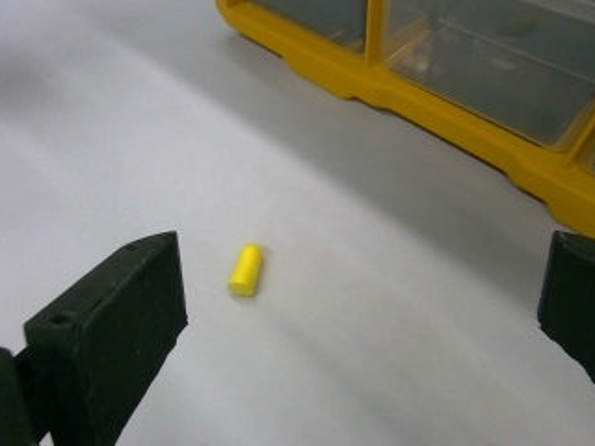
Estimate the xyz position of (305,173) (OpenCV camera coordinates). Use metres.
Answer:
(0.005, -0.028, 0.228)

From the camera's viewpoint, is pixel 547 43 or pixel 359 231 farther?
pixel 359 231

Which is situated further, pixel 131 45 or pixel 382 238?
pixel 131 45

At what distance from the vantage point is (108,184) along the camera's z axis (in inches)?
9.35

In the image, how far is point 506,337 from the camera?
0.165 m

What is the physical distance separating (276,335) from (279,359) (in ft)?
0.035

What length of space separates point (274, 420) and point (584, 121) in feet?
0.590

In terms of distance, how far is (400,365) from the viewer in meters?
0.164

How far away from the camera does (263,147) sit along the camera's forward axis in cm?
24.3

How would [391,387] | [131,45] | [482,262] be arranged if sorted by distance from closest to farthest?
[391,387]
[482,262]
[131,45]

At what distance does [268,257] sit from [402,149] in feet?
0.329

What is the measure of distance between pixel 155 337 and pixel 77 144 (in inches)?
8.76

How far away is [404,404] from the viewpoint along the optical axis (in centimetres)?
15.5

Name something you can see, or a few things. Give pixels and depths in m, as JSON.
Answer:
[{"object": "cylinder", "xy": [246, 270], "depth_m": 0.186}]

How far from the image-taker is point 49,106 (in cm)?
28.4

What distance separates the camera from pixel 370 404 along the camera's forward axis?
0.157 metres

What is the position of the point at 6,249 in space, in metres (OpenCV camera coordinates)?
(-0.150, 0.014, 0.218)

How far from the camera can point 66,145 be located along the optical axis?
0.853 ft
